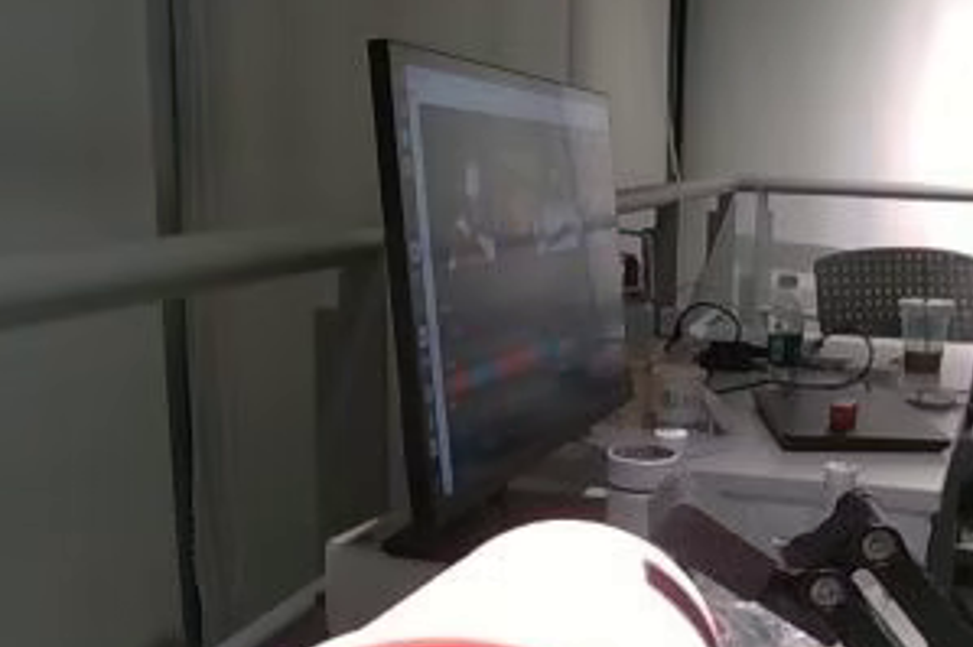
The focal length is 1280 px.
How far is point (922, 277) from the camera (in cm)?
285.4
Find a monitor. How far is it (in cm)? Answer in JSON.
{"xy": [502, 216], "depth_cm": 112.5}
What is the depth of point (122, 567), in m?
1.199
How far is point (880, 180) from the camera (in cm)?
301.4
